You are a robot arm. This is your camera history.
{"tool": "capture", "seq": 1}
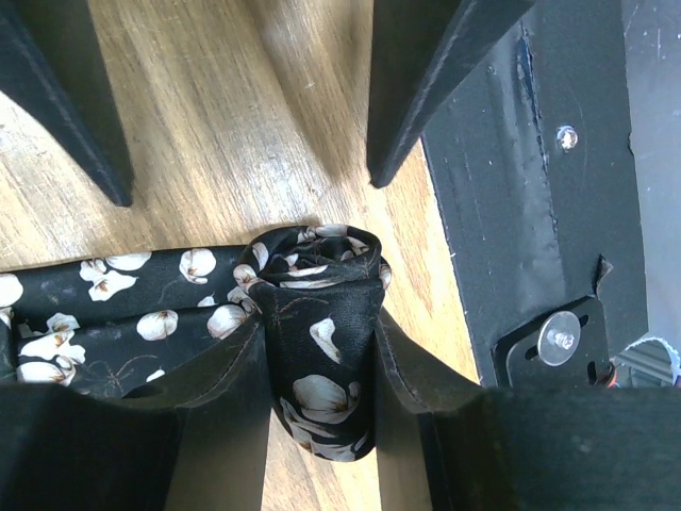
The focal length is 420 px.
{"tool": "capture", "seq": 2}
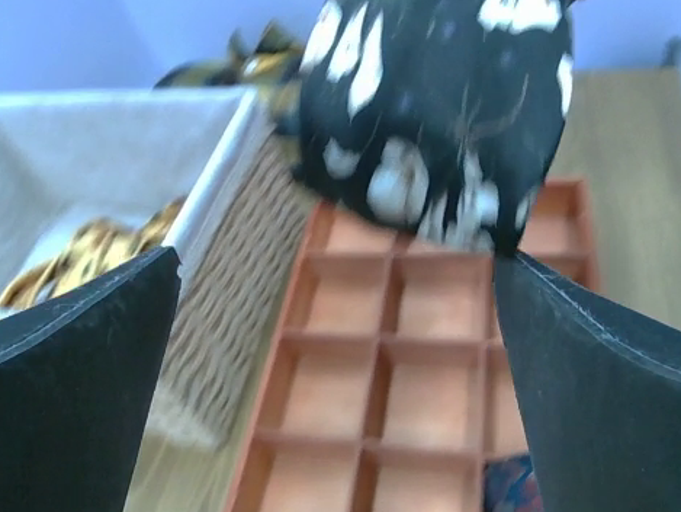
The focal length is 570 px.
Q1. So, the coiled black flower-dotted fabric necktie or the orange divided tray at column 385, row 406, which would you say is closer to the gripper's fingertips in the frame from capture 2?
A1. the coiled black flower-dotted fabric necktie

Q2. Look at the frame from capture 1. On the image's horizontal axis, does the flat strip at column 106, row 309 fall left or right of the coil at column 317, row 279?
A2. left

